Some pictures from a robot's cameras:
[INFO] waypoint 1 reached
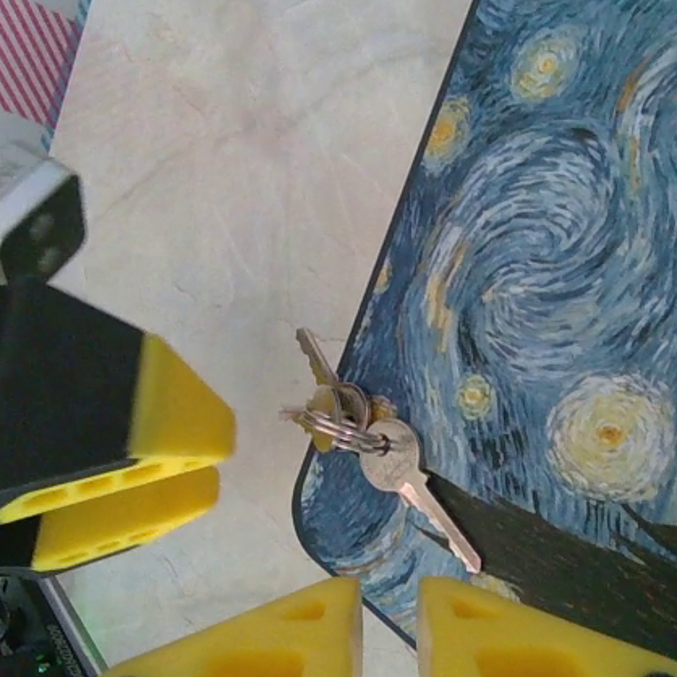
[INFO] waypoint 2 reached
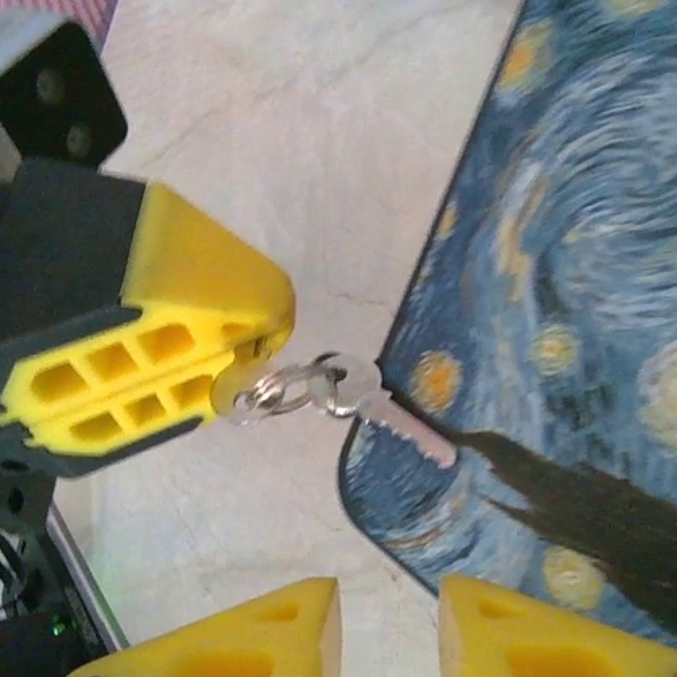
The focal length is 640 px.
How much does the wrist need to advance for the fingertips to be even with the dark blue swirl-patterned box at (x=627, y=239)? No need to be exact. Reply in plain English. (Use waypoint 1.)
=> 5 cm along the approach axis.
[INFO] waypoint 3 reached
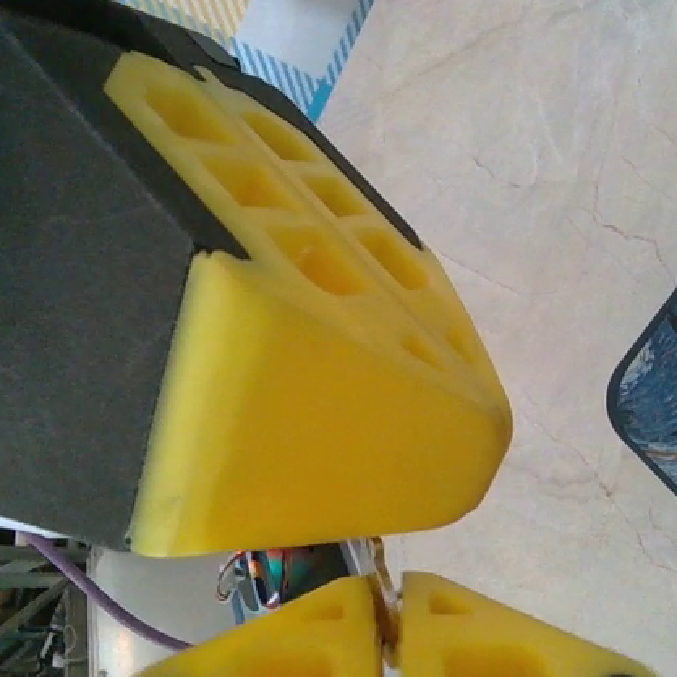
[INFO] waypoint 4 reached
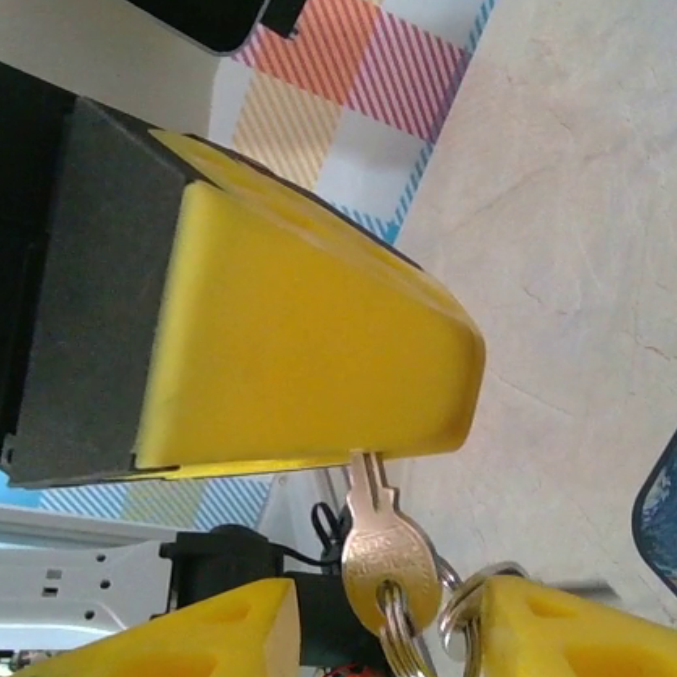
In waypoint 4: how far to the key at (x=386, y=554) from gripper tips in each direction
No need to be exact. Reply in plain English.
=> 0 cm left, 1 cm up and 0 cm forward in the hand's frame.
